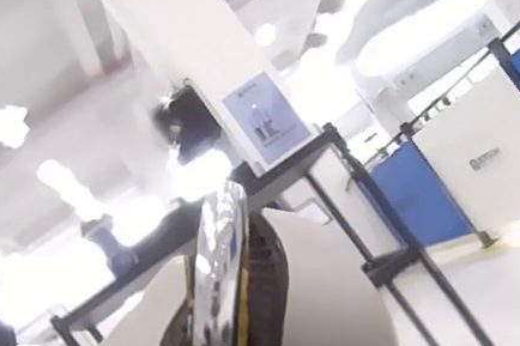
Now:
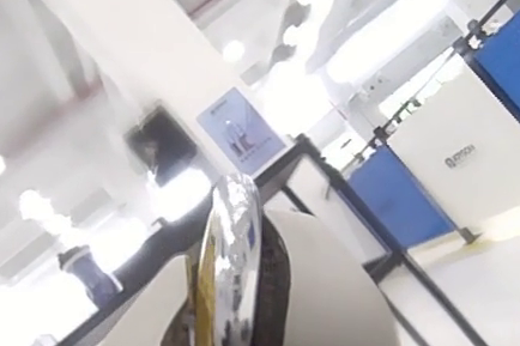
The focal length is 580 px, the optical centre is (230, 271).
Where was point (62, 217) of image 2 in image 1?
[83, 188]
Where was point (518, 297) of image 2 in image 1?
out of view
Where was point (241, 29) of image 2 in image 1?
[275, 13]
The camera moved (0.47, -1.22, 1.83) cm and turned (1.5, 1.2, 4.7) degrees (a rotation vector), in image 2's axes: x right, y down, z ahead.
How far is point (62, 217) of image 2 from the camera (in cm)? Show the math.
In image 1: (83, 188)
Lens distortion: small
With the camera's turn undone = (83, 188) rotated by (-1.5, -1.2, -4.7) degrees = (65, 216)
Parallax in x = 65 - 62 = 3 px, too small to triangulate
Estimated depth ≈ 547.9 cm
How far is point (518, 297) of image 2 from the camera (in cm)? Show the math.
In image 1: out of view, so can't triangulate
Estimated depth ≈ 292.7 cm
